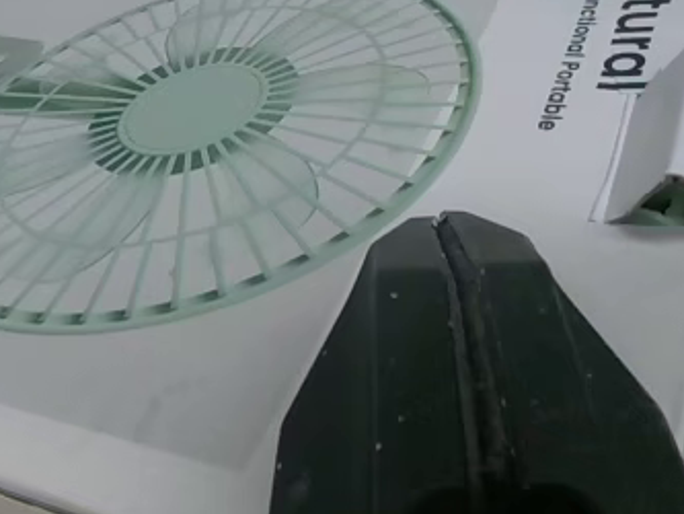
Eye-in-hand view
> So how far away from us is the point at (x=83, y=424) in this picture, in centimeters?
11.1 centimeters.
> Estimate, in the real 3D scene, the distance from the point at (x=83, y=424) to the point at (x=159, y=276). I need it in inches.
1.0 inches.
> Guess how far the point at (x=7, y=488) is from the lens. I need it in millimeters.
107 millimeters.
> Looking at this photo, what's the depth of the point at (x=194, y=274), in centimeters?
12.6 centimeters.
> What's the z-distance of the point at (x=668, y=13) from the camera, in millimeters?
147 millimeters.
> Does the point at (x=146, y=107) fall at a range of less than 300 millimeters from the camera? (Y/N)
Y.
